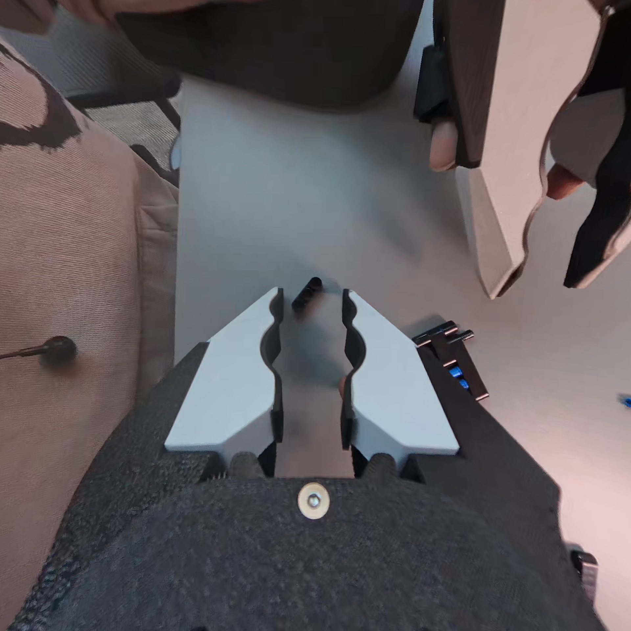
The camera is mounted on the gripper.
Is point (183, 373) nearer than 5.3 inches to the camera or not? yes
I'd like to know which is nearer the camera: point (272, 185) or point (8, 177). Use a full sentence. Of point (272, 185) and point (8, 177), the lower depth value goes to point (8, 177).
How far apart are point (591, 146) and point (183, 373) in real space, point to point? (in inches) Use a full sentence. The segment joining point (591, 146) and point (183, 373) has a length of 6.9 inches.
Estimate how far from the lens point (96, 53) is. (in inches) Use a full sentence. The photo places point (96, 53) at a depth of 8.8 inches.
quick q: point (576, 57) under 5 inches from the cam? yes
